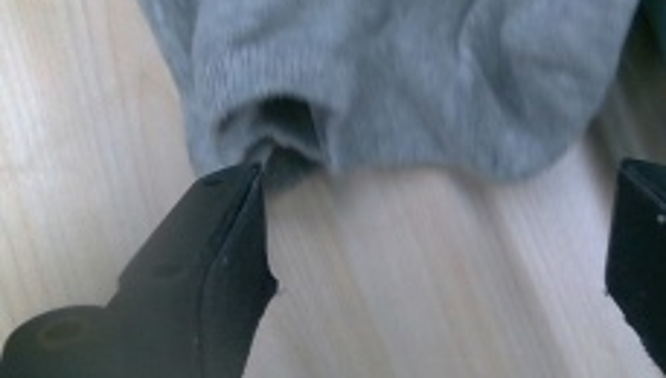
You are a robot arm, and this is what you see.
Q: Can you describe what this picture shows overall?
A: A piece of grey fabric, possibly a garment, lies on a pale surface with a wood grain. Two black gripper fingers reach in from the lower left and the right edge, and the image is somewhat blurry.
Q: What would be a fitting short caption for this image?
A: Gripper reaching for grey fabric
Q: How much distance separates the camera from the spot at (437, 85)?
A: 16.3 cm.
Q: Give me the range from the camera to the point near (385, 24).
A: 16.4 cm.
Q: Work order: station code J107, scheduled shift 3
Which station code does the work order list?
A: The work order lists station code J107.
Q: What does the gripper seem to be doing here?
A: It seems to be getting ready to grasp or handle a piece of cloth.
